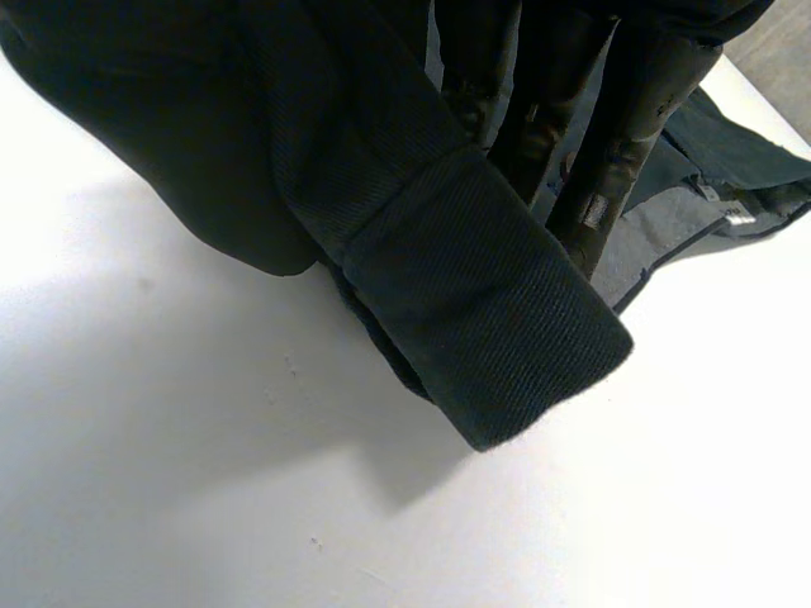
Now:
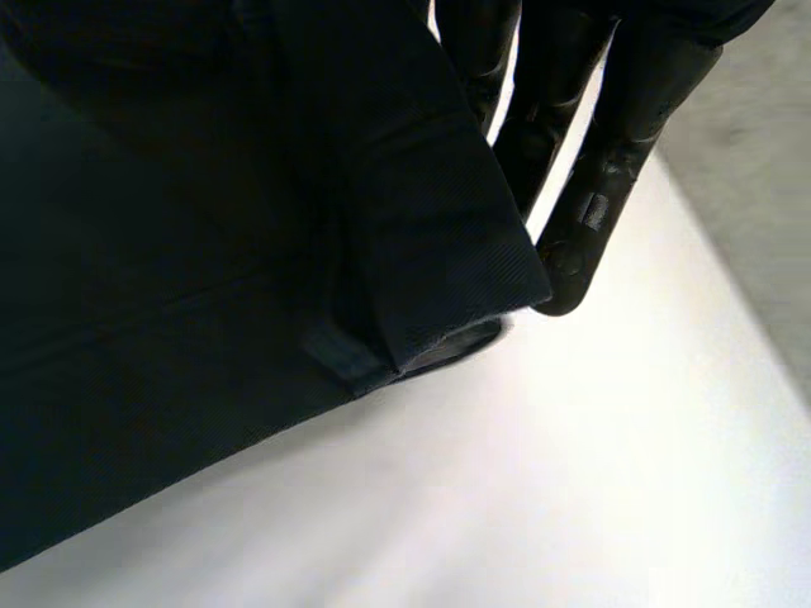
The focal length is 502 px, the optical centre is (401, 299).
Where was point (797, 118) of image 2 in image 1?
out of view
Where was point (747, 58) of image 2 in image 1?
out of view
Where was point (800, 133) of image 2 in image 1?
out of view
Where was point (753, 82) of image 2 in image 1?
out of view
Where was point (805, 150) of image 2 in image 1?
out of view
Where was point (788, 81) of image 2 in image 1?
out of view
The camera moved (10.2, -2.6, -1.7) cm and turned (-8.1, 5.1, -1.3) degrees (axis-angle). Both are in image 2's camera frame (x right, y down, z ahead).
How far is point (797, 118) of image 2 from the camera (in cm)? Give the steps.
Match in image 1: out of view, so can't triangulate
Depth by eye ≈ 51.7 cm
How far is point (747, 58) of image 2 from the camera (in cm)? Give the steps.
Match in image 1: out of view, so can't triangulate
Depth by eye ≈ 53.3 cm
